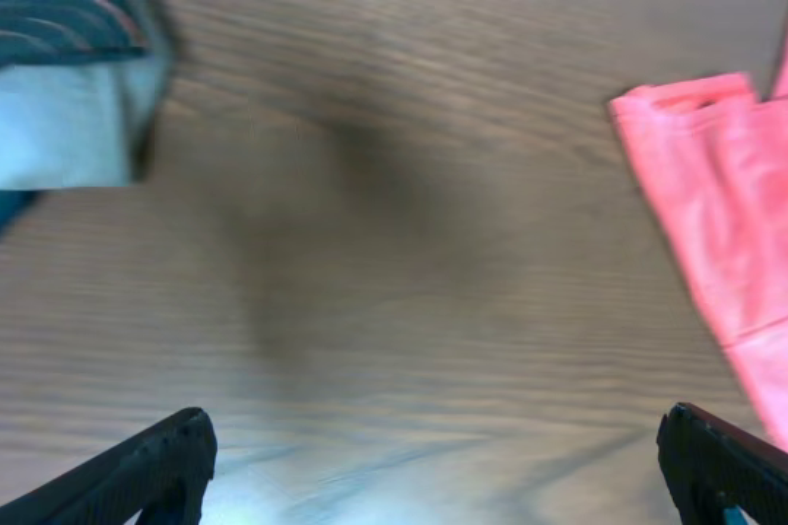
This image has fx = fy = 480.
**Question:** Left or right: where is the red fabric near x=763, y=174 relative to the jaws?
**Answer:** right

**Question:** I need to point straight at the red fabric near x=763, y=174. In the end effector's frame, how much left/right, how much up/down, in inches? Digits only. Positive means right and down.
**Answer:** (10.3, 1.2)

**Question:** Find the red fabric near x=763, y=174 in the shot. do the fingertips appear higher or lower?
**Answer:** lower

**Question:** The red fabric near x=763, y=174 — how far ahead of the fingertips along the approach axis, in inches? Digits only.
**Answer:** 11.9

